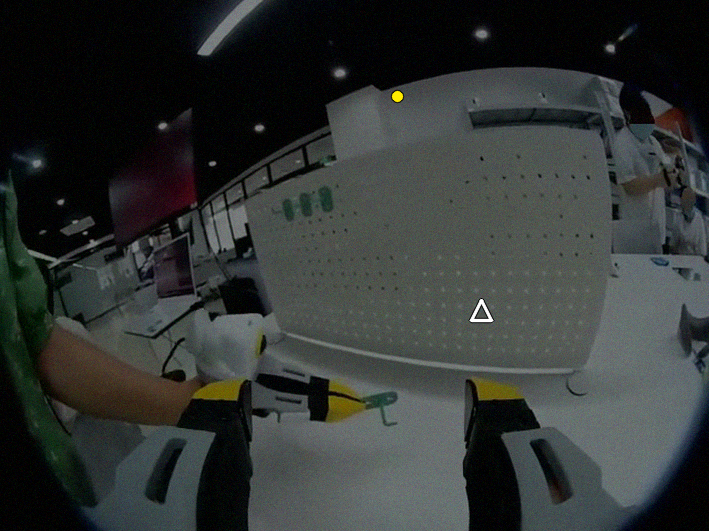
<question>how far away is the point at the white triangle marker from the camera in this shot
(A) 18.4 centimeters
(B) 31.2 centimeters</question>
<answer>B</answer>
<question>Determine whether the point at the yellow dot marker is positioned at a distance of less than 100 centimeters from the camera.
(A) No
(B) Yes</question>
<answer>A</answer>
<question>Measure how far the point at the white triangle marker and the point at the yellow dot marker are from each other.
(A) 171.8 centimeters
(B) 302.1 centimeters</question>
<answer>B</answer>
